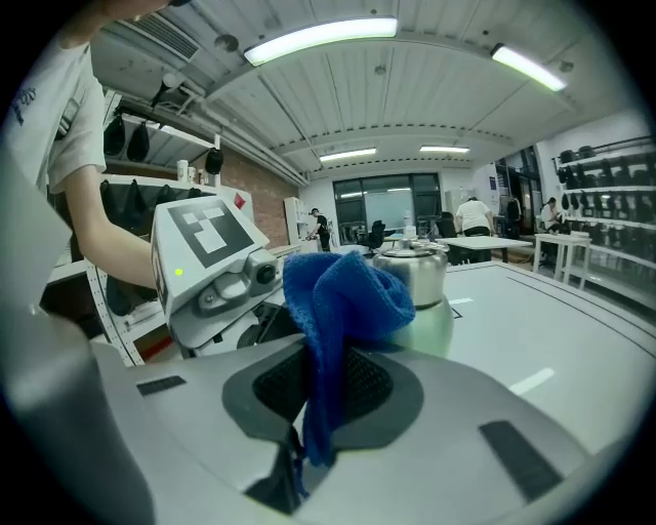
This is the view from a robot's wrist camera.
camera depth of point 378,158 - 374 cm
camera depth of point 219,259 - 9 cm
camera depth of point 330,168 - 425 cm
camera depth of point 252,134 - 210 cm
camera depth of point 443,228 - 195 cm
camera depth of point 281,207 - 357 cm
d(point 330,168, point 281,207) - 202 cm
depth reading for point 384,154 - 347 cm
